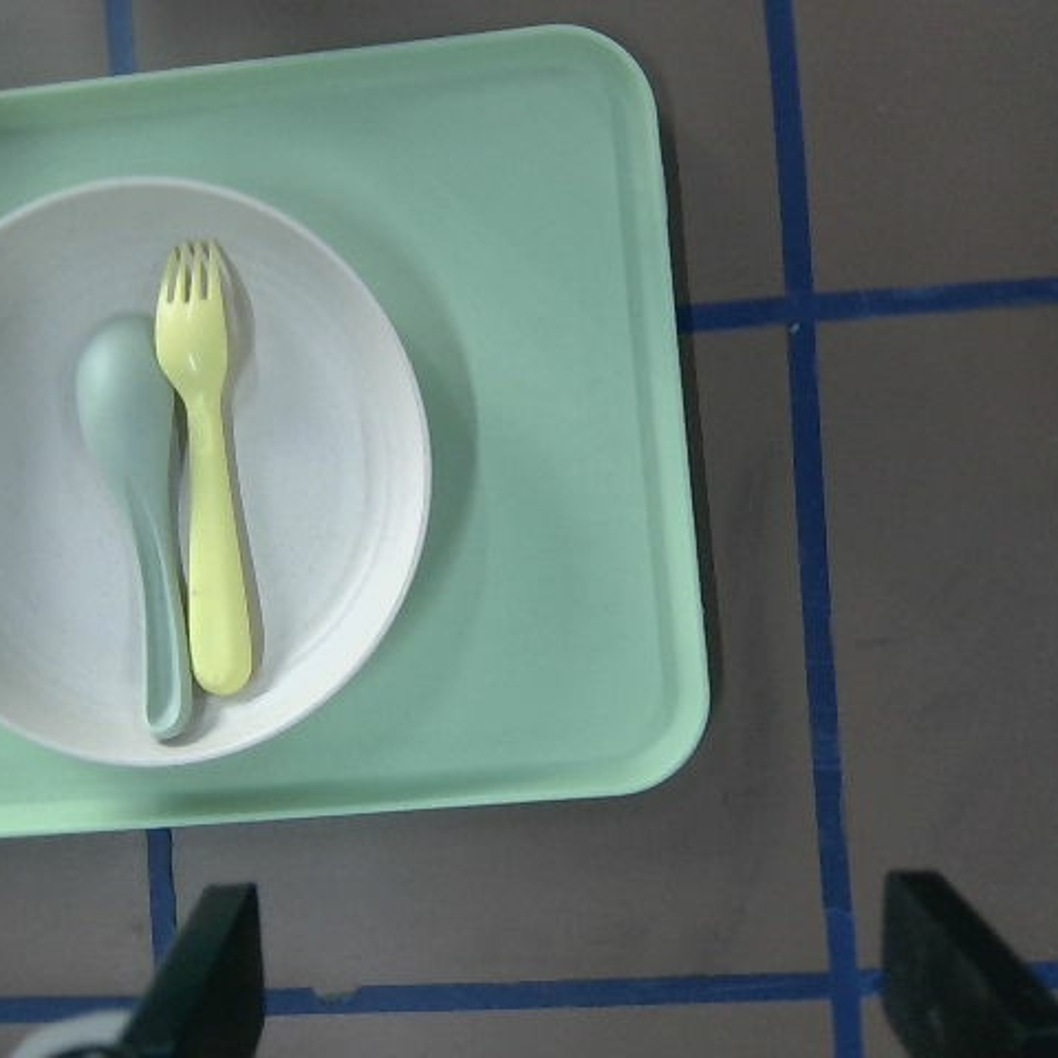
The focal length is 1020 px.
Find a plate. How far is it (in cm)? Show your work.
Position in the image: (3, 541)
Opposite edges: (147, 179), (147, 763)
Apparent size = 763 - 179 = 584 px
Actual size ~ 20.0 cm
Depth = focal length * actual size / apparent size = 1020 * 20.0 / 584 = 34.9 cm
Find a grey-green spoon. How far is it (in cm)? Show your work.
Position in the image: (124, 391)
Opposite edges: (116, 318), (163, 739)
Apparent size = sqrt((163 - 116)**2 + (739 - 318)**2) = 424 px
Actual size ~ 14.8 cm
Depth = focal length * actual size / apparent size = 1020 * 14.8 / 424 = 35.6 cm
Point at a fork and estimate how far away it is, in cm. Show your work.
Position in the image: (192, 331)
Opposite edges: (185, 244), (220, 692)
Apparent size = sqrt((220 - 185)**2 + (692 - 244)**2) = 449 px
Actual size ~ 15.8 cm
Depth = focal length * actual size / apparent size = 1020 * 15.8 / 449 = 35.9 cm
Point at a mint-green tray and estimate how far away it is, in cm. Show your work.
Position in the image: (481, 170)
Opposite edges: (194, 70), (248, 817)
Apparent size = sqrt((248 - 194)**2 + (817 - 70)**2) = 749 px
Actual size ~ 26.9 cm
Depth = focal length * actual size / apparent size = 1020 * 26.9 / 749 = 36.6 cm
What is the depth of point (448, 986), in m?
0.372
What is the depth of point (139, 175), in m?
0.373
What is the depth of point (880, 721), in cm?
36.1
